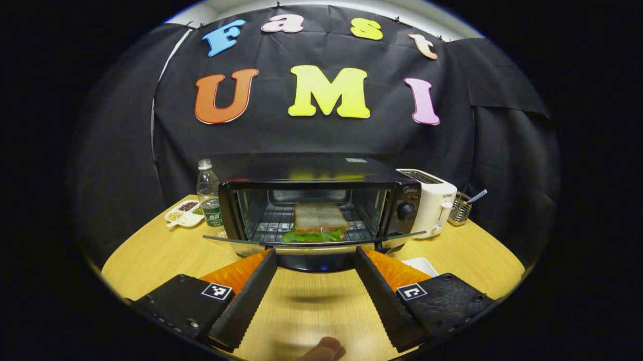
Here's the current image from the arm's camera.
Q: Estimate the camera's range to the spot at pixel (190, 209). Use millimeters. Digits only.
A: 387
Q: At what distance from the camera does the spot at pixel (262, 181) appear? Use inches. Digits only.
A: 8.4
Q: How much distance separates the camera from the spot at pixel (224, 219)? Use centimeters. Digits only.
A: 21.9
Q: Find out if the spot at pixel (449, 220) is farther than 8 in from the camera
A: yes
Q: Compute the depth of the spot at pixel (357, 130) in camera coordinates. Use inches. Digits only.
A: 24.1
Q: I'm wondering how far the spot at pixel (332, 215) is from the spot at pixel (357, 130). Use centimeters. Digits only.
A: 43.6
